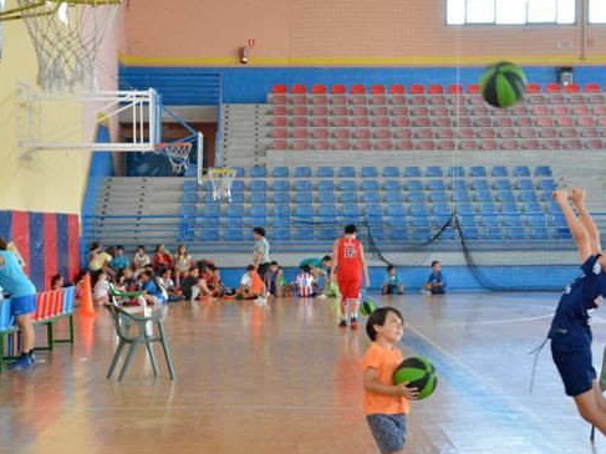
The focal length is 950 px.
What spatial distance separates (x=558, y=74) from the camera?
3228cm

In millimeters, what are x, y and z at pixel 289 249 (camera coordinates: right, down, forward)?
(-375, 621, 26380)

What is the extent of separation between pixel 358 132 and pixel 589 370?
25.6 m

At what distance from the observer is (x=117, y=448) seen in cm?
709

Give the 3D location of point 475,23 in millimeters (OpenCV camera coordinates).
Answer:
(5760, -6786, 31825)

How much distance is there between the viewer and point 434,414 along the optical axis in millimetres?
8226

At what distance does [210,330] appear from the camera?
1580 centimetres

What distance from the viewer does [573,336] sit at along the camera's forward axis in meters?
5.63

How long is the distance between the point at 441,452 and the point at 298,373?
13.3 feet

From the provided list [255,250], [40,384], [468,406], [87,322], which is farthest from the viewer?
[255,250]

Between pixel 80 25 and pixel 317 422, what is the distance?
533 inches

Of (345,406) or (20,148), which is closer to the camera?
(345,406)

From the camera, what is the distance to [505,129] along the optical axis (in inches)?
1215

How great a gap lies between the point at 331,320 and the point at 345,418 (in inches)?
368

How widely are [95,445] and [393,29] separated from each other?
26542mm

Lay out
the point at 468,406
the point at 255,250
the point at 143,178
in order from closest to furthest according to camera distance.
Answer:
the point at 468,406, the point at 255,250, the point at 143,178

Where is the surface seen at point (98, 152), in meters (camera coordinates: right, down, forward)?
(-5.98, -2.18, 28.41)

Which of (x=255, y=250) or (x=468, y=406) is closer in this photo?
(x=468, y=406)

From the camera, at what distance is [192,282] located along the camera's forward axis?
23161 millimetres

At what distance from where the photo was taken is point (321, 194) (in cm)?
2830

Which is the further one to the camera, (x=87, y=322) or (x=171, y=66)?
(x=171, y=66)

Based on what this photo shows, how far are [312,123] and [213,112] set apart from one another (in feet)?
11.8

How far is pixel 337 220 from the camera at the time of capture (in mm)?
27137
